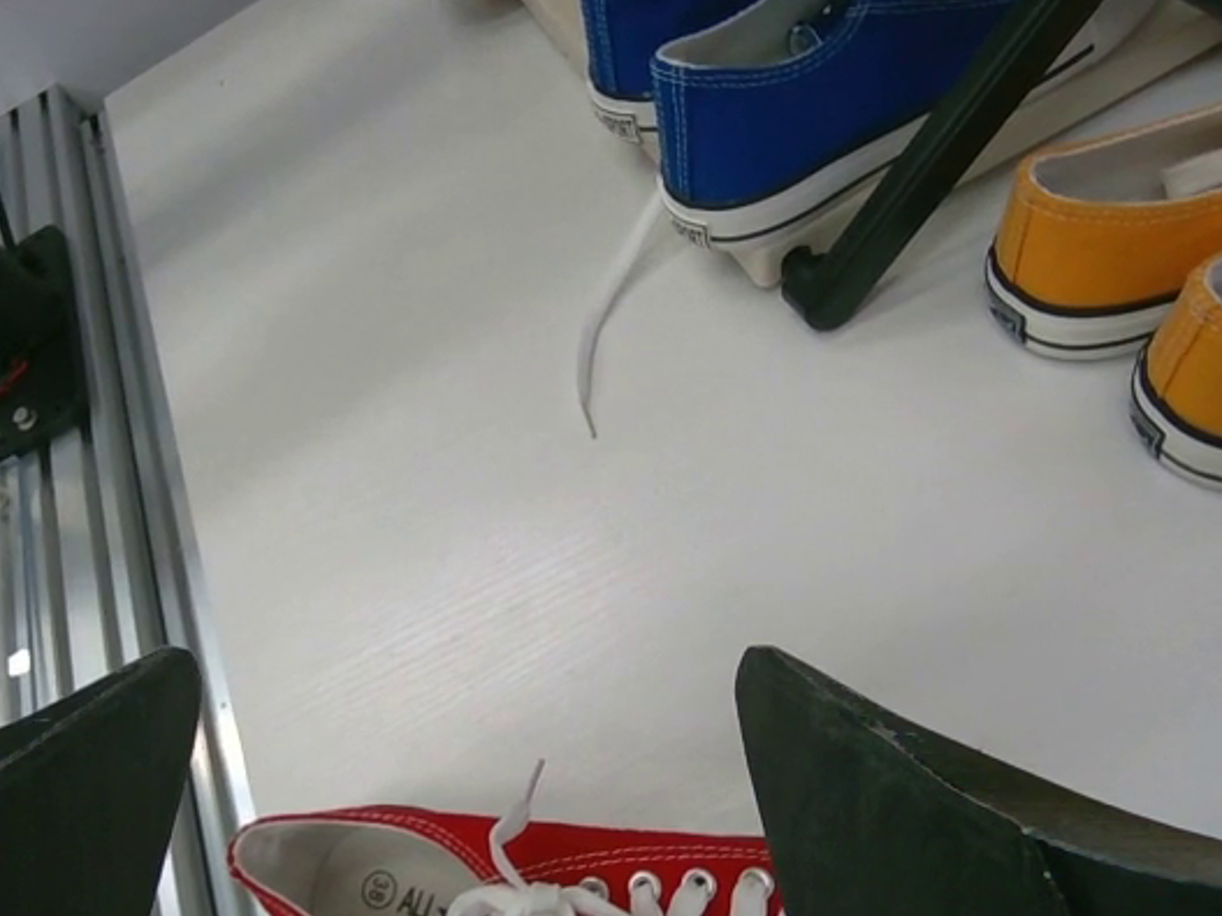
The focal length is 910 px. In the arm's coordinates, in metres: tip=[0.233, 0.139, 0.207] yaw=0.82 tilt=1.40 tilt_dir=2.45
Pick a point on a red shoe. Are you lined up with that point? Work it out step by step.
Red shoe: pixel (390, 893)
Spot straight below the gripper: (627, 852)
Error right in the image ≈ -0.092 m
Error up in the image ≈ -0.002 m
Image right, in the arm's axes = (cos(yaw), sin(yaw)) = (cos(0.82), sin(0.82)) = (0.682, 0.731)
Image up, in the arm's axes = (-sin(yaw), cos(yaw)) = (-0.731, 0.682)
Move = error right × image right + error up × image up = -0.092 × (0.682, 0.731) + (-0.002) × (-0.731, 0.682) = (-0.061, -0.069) m
New position = tip + move = (0.233, 0.139) + (-0.061, -0.069) = (0.172, 0.070) m
Distance to move = √((-0.061)² + (-0.069)²) = 0.092 m
Lined up (within 0.02 m)? 0.092 ≥ 0.02, so no
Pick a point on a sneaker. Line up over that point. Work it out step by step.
Sneaker: pixel (1114, 219)
Spot straight below the gripper: (627, 852)
Error right in the image ≈ 0.178 m
Error up in the image ≈ 0.182 m
Image right, in the arm's axes = (cos(yaw), sin(yaw)) = (cos(0.82), sin(0.82)) = (0.682, 0.731)
Image up, in the arm's axes = (-sin(yaw), cos(yaw)) = (-0.731, 0.682)
Move = error right × image right + error up × image up = 0.178 × (0.682, 0.731) + 0.182 × (-0.731, 0.682) = (-0.012, 0.254) m
New position = tip + move = (0.233, 0.139) + (-0.012, 0.254) = (0.221, 0.393) m
Distance to move = √((-0.012)² + 0.254²) = 0.254 m
Lined up before moving (within 0.02 m)? 0.254 ≥ 0.02, so no
